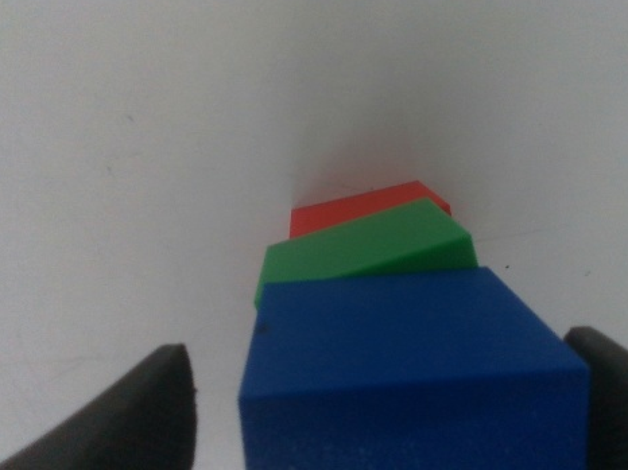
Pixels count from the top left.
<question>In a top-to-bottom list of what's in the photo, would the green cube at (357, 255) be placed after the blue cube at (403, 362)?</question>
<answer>no</answer>
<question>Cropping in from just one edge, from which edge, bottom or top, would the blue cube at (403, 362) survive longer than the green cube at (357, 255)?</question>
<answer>top</answer>
